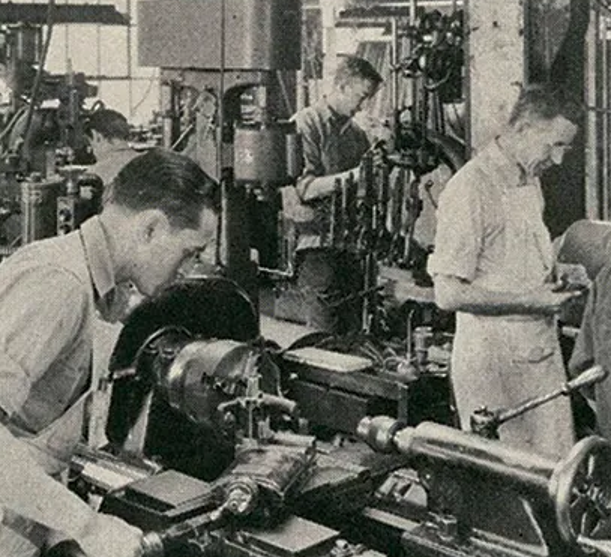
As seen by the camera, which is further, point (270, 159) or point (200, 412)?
point (270, 159)

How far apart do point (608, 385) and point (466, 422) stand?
0.73 meters

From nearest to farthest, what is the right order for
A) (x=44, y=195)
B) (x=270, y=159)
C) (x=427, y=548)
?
1. (x=427, y=548)
2. (x=44, y=195)
3. (x=270, y=159)

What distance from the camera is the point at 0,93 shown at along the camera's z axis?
28.5ft

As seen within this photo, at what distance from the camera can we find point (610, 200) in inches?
200

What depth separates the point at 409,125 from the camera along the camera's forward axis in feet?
15.6

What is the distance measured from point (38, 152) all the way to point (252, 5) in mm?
3672

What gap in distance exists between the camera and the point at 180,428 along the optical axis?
7.53 feet

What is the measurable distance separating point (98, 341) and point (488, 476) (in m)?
0.83

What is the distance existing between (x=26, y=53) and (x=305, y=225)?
2801 mm

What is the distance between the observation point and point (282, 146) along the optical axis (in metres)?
3.32

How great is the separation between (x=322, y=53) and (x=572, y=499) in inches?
364

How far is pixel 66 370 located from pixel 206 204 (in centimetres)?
34

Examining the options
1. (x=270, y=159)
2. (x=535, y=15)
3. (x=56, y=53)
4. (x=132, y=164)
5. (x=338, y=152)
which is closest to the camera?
(x=132, y=164)

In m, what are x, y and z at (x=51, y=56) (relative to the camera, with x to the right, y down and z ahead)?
(-2.65, -2.32, 13.41)

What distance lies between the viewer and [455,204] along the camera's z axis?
3.49 m

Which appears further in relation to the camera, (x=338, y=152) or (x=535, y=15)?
(x=338, y=152)

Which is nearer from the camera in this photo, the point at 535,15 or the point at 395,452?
the point at 395,452

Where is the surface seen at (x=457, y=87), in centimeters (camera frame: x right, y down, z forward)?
(58, -73, 492)

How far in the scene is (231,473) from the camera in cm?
183

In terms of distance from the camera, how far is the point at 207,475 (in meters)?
2.39

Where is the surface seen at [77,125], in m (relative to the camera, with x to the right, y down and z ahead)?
(-1.32, -0.89, 7.42)

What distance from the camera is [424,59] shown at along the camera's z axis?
187 inches
